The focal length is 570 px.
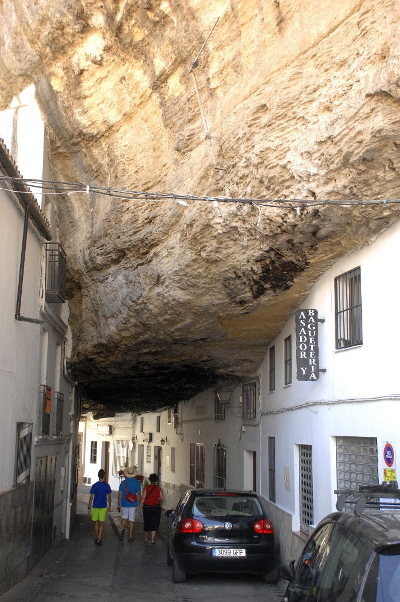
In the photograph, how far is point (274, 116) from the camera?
7316mm

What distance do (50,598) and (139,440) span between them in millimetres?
22996

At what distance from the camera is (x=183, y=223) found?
9.15 m

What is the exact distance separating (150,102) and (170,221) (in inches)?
98.8

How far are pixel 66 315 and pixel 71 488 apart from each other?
5754 millimetres

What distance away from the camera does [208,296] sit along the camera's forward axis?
9820 mm

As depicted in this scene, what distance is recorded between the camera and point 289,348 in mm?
11086

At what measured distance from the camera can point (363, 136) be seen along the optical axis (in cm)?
629

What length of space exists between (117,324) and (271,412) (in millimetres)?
3699

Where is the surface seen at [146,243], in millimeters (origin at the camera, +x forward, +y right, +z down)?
(10344, -969, -1032)

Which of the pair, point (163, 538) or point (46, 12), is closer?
point (46, 12)

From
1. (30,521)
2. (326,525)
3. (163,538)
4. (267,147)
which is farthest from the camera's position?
(163,538)

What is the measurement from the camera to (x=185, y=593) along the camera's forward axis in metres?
8.81

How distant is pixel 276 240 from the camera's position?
801 cm

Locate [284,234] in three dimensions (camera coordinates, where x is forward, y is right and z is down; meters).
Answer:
(7.82, 1.15, -0.91)

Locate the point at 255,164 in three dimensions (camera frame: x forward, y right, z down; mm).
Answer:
(7527, 728, -1792)

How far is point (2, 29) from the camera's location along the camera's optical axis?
11.6 meters

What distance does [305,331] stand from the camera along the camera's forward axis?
344 inches

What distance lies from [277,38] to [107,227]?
4973 mm

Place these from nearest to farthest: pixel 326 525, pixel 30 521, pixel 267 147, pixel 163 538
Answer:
1. pixel 326 525
2. pixel 267 147
3. pixel 30 521
4. pixel 163 538

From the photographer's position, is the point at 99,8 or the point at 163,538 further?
the point at 163,538

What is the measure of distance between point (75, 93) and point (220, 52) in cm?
365

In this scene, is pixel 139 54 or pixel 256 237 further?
pixel 139 54
